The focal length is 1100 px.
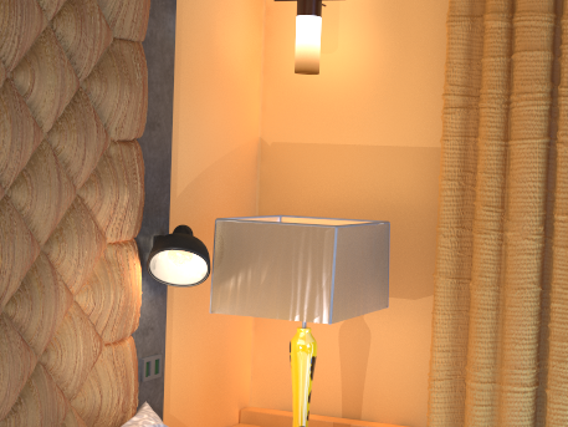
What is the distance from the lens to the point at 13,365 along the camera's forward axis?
2834 millimetres

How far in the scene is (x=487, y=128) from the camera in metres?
3.58

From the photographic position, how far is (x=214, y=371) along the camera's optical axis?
397 cm

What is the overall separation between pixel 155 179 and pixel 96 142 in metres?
0.40

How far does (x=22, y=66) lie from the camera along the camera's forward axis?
112 inches

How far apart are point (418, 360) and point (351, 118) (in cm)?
91

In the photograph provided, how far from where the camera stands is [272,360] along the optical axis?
4.19 m

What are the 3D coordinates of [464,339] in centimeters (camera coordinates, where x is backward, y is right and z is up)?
(-371, 61, -43)

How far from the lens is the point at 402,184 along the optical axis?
3.95m

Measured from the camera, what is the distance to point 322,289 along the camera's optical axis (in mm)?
3334

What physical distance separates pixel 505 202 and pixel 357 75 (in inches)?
30.5

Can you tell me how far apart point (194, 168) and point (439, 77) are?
918 millimetres

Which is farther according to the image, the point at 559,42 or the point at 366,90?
the point at 366,90

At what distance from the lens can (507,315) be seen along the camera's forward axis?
3.57m

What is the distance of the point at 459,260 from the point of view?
369 cm

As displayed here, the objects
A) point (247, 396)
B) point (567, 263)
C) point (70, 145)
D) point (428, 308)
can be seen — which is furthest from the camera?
point (247, 396)

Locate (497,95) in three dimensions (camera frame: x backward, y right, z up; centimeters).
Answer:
(-357, 70, 39)

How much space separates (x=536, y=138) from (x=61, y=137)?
149 centimetres

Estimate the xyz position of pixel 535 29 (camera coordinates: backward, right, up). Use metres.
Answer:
(-3.50, 0.81, 0.59)

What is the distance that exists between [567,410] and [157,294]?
4.47ft

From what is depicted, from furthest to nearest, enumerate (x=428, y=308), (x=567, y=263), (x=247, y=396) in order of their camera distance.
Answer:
(x=247, y=396) > (x=428, y=308) > (x=567, y=263)

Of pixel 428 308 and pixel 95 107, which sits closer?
pixel 95 107
